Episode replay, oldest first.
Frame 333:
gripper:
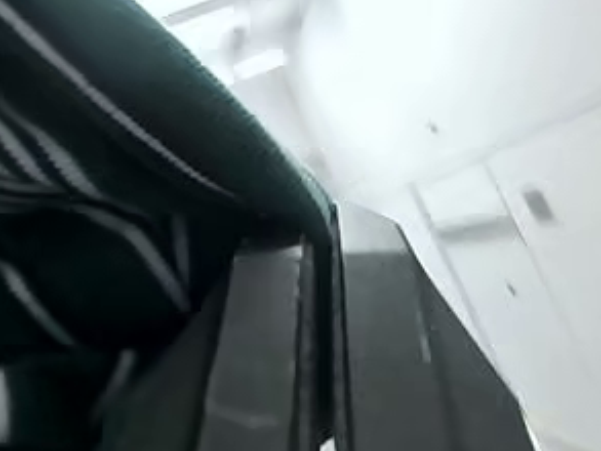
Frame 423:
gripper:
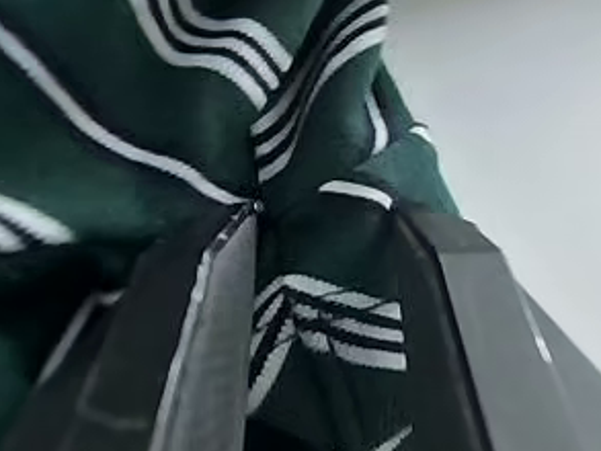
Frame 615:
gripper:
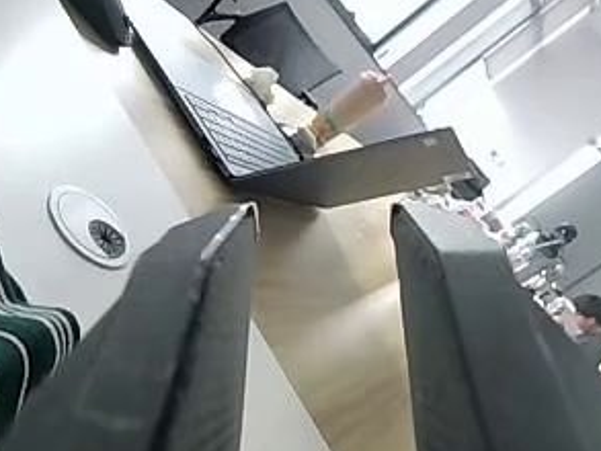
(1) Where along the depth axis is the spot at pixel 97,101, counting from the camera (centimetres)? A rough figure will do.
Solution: About 50 cm.
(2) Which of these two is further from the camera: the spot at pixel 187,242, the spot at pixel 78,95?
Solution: The spot at pixel 78,95.
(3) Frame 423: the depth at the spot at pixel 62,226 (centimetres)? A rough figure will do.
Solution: About 9 cm.
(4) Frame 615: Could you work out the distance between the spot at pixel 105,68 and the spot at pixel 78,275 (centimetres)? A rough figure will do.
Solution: About 31 cm.
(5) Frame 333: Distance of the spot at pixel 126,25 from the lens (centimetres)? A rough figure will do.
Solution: About 8 cm.
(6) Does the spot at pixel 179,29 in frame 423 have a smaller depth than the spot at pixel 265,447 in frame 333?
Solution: No.
